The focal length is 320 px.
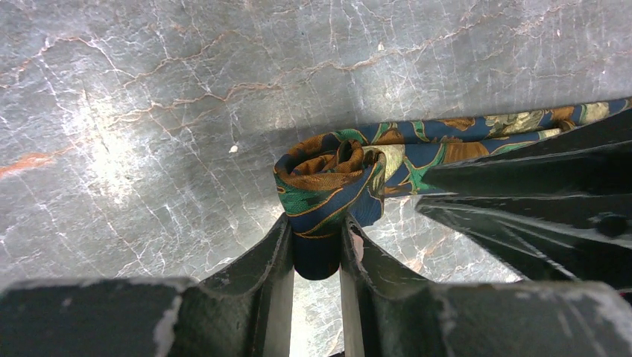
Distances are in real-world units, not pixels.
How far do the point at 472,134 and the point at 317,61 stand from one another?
12.3 centimetres

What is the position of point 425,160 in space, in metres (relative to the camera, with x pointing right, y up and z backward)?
(0.066, 0.012, -0.203)

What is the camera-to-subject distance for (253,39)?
163mm

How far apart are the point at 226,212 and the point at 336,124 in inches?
3.20

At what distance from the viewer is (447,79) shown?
220 mm

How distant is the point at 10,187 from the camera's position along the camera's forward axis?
0.451ft

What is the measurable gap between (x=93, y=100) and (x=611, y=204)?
8.25 inches

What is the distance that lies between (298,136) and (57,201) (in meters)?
0.12

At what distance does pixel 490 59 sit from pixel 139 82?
0.23m

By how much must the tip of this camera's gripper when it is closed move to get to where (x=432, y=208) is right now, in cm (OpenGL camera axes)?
(5.8, 0.4, -1.2)

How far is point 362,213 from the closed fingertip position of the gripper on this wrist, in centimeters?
2.1

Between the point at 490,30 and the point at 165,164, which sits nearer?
the point at 165,164

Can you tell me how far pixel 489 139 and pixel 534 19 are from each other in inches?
3.96

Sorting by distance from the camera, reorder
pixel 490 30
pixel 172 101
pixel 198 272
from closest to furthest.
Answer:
pixel 172 101 → pixel 198 272 → pixel 490 30

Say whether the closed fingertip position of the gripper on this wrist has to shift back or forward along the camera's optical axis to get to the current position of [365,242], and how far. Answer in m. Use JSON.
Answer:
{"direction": "back", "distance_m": 0.046}

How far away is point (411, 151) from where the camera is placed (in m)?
0.20

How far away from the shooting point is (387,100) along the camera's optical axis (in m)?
0.20

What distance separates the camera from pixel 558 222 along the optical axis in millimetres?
120

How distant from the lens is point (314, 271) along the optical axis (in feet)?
0.43

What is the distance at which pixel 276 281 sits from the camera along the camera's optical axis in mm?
85

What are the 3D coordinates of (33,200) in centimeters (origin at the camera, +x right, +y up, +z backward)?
(-12.8, -0.9, -14.2)

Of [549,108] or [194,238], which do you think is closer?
[194,238]

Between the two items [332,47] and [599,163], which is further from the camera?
[332,47]

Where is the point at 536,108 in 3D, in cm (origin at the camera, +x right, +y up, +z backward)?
(17.9, 5.8, -26.4)

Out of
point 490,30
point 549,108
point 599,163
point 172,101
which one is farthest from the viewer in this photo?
point 549,108

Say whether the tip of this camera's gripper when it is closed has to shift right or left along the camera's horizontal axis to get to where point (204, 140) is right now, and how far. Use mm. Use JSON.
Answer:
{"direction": "left", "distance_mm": 58}

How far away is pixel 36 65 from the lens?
132 millimetres
